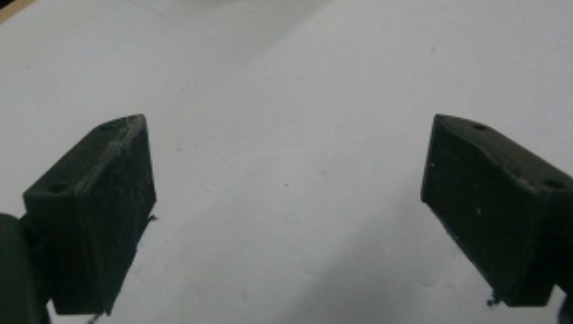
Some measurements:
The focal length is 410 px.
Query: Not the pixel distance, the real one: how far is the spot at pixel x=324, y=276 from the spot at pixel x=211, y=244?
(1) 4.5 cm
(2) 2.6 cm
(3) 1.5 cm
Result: 1
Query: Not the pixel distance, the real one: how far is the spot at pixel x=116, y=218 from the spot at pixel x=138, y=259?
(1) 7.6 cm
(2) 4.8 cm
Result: 1
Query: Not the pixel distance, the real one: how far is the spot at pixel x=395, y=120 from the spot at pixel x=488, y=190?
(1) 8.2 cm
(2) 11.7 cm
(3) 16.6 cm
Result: 1
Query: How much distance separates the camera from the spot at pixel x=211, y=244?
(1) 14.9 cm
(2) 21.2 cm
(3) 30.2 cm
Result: 1
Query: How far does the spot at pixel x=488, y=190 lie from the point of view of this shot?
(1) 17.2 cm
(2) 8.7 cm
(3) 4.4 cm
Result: 2
